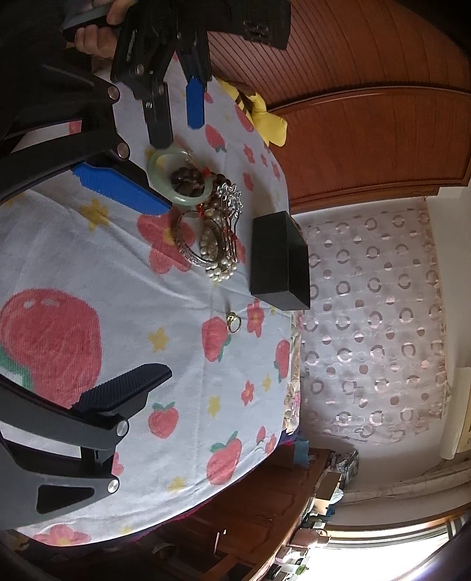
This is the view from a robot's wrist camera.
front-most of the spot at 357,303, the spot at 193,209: The spot at 193,209
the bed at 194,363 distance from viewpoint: 21.0 centimetres
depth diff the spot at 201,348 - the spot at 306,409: -162.4 centimetres
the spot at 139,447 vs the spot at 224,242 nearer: The spot at 139,447
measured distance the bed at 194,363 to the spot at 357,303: 207.5 centimetres
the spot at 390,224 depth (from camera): 176.6 centimetres
